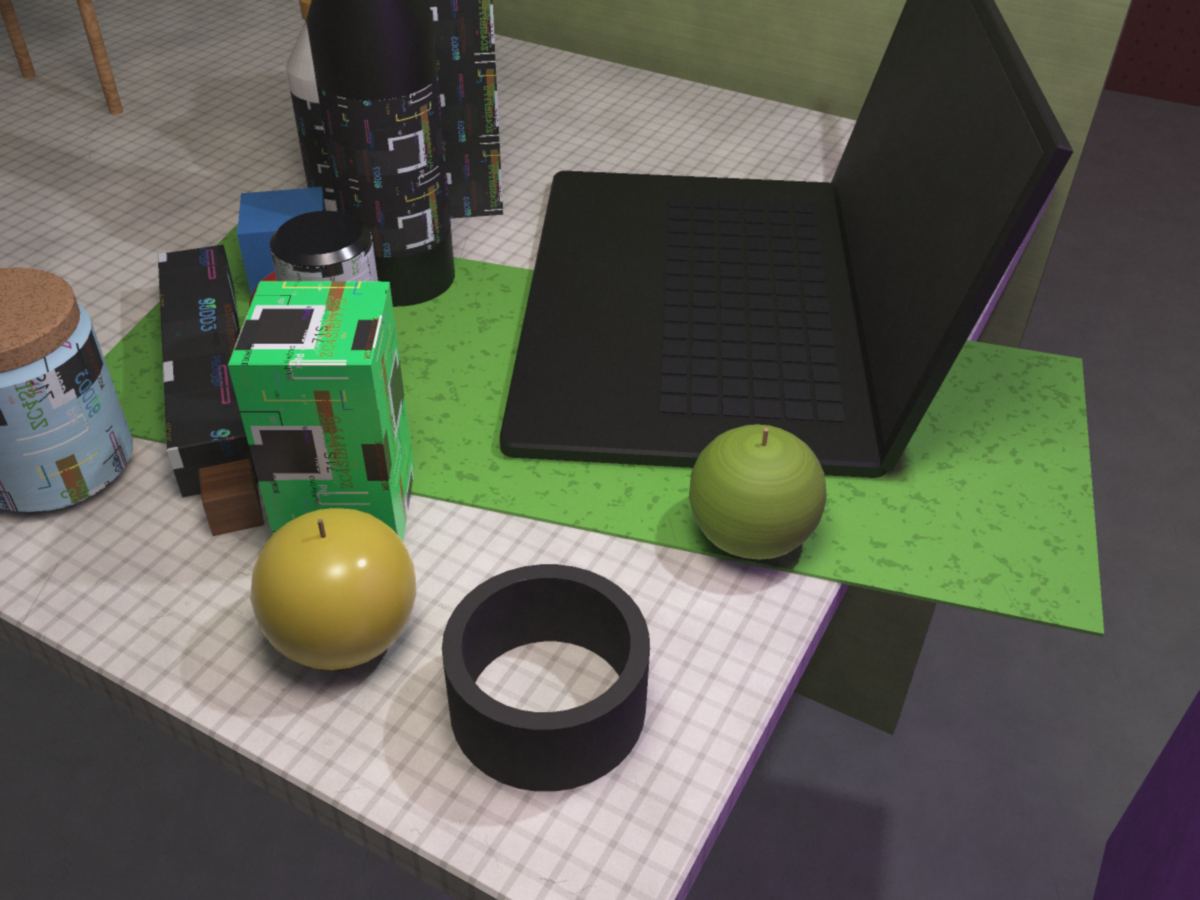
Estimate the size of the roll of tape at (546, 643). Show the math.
Physical span ≈ 10.4 cm
Edge pixels: (546, 564), (546, 791)
Span in the image = 791 − 564 = 227 px
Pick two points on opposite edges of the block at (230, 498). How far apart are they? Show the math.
Physical span ≈ 3.7 cm
Edge pixels: (223, 464), (237, 530)
Span in the image = √((237 − 223)² + (530 − 464)²) = 67 px
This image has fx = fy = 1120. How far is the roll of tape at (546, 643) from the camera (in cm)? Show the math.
Distance from the camera = focal length × physical span ÷ span in the image = 1120 × 10.4 ÷ 227 = 51.3 cm
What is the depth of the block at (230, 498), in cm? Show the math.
Distance from the camera = focal length × physical span ÷ span in the image = 1120 × 3.7 ÷ 67 = 61.9 cm
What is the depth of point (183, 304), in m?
0.71
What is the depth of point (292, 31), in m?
1.15
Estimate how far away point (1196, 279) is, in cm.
239.1
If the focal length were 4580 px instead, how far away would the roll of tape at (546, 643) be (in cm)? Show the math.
Distance from the camera = focal length × physical span ÷ span in the image = 4580 × 10.4 ÷ 227 = 209.8 cm
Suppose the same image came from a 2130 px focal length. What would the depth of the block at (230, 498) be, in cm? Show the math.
Distance from the camera = focal length × physical span ÷ span in the image = 2130 × 3.7 ÷ 67 = 117.6 cm
